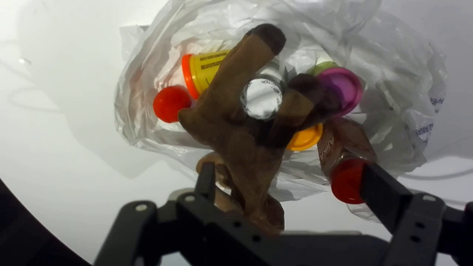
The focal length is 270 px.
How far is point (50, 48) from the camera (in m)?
0.35
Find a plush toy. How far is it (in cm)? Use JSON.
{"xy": [248, 140], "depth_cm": 22.9}
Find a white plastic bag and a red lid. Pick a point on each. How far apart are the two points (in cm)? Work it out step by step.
White plastic bag: pixel (370, 43), depth ≈ 25.4 cm
Red lid: pixel (345, 174), depth ≈ 24.3 cm
Difference in the image plane ≈ 12.4 cm
Depth difference = 25.4 − 24.3 = 1.1 cm
Total distance = √(difference in the image plane² + depth difference²) = √(12.4² + 1.1²) = 12.4 cm
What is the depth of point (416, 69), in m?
0.25
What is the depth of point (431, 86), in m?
0.26
